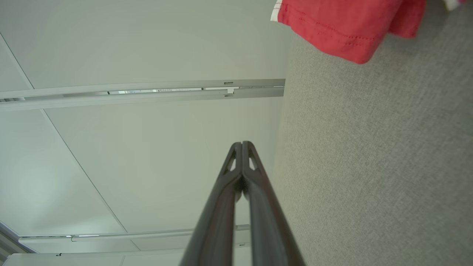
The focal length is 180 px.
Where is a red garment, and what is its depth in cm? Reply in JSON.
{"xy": [345, 26], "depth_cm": 12.2}
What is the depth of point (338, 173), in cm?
20.8
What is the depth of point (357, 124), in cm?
17.7
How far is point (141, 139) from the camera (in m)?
0.72
